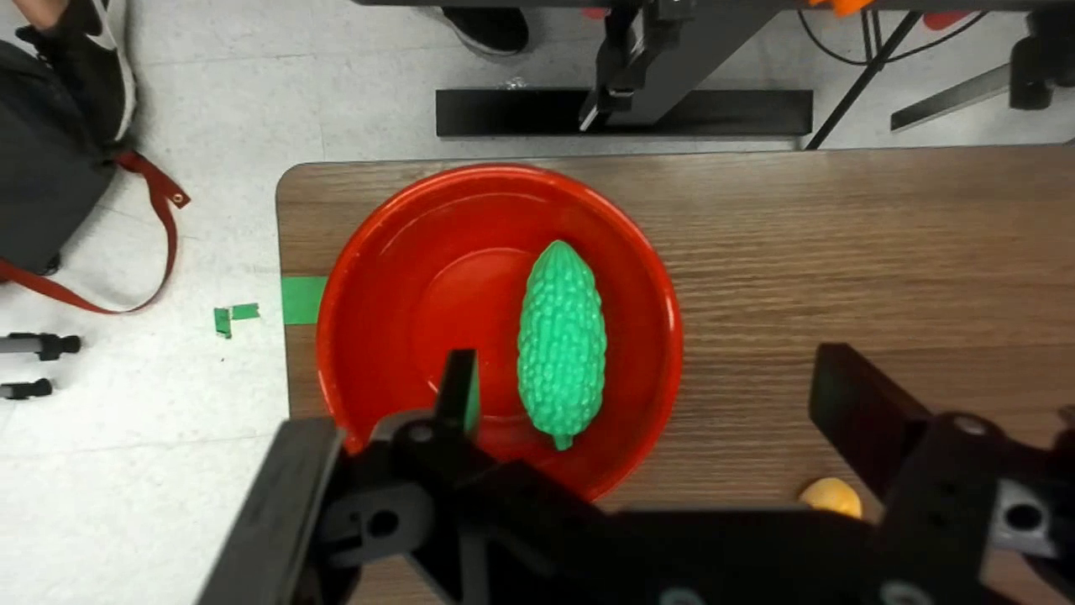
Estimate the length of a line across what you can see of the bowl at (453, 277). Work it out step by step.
Real size ≈ 15.7 cm
Edge pixels: (327, 285), (682, 358)
Size in pixels = √((682 − 327)² + (358 − 285)²) = 362 px
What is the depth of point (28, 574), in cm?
106.2
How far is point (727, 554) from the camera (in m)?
0.09
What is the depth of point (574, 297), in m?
0.28
